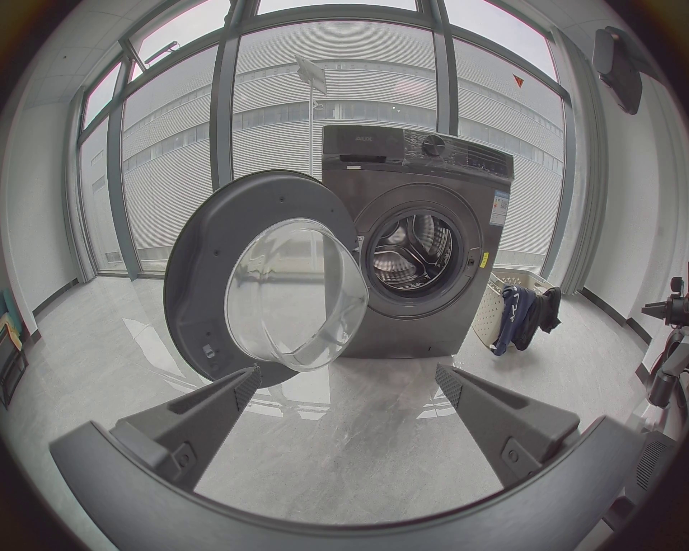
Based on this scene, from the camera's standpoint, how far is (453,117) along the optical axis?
812 mm

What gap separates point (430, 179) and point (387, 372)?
71.2cm

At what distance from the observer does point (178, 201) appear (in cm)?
107.9

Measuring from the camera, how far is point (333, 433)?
482 mm

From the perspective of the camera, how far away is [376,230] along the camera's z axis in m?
0.53

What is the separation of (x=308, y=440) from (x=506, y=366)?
907 mm

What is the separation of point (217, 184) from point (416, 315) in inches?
54.04

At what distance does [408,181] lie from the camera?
0.46 meters

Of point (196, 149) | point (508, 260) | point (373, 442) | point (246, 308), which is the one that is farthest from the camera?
point (508, 260)

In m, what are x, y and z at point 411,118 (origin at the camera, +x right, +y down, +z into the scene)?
(0.435, -1.014, 0.941)

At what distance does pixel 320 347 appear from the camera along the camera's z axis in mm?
398

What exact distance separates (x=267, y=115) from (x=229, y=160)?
0.40 metres

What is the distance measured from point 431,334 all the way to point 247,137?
5.237 ft

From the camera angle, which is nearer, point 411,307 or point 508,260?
point 411,307

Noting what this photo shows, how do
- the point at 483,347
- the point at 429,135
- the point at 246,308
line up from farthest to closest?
the point at 483,347
the point at 429,135
the point at 246,308

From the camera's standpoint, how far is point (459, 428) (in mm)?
456

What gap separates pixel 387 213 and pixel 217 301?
18.07 inches

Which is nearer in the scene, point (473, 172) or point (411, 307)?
point (473, 172)

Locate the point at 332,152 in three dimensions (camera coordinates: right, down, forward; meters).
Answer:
(-0.031, -0.317, 0.429)

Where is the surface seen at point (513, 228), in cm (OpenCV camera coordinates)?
(148.0, -40.6, 125.2)

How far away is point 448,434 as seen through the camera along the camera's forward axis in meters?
0.44

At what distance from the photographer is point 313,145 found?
105.7cm

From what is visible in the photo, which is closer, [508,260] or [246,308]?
[246,308]
